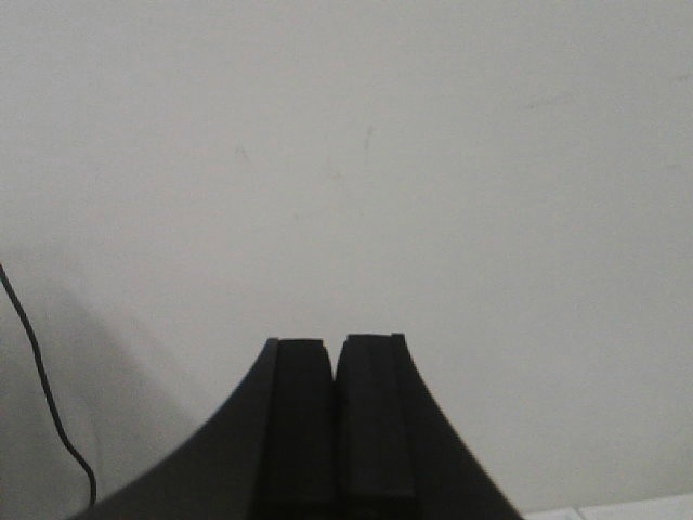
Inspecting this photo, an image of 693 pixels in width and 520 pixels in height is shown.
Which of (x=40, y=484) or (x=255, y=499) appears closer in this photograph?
(x=255, y=499)

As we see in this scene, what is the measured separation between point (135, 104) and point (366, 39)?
1.070 ft

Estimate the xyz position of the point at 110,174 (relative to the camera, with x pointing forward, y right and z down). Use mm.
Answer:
(734, -318, -91)

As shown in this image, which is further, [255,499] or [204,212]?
[204,212]

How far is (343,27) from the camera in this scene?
71.3 centimetres

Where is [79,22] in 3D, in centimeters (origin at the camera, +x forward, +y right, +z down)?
(72.1, -35.5, -29.6)

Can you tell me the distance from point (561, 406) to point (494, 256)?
0.747 feet

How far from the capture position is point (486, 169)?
0.727m

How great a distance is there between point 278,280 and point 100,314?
0.250 metres

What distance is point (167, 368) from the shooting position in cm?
73.9

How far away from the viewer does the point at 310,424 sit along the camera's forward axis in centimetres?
8.7

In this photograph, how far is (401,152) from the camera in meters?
0.726

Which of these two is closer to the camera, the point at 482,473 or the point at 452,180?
the point at 482,473

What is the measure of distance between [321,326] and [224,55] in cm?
39.3

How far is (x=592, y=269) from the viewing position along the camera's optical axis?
0.736 m

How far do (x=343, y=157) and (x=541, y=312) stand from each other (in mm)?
344

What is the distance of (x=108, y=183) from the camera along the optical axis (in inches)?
28.91

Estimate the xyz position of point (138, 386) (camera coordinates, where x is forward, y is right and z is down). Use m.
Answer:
(0.739, -0.281, 0.201)

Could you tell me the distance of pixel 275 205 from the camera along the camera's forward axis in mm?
733

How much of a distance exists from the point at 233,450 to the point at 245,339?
2.233 feet

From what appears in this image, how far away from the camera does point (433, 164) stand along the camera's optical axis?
726 millimetres
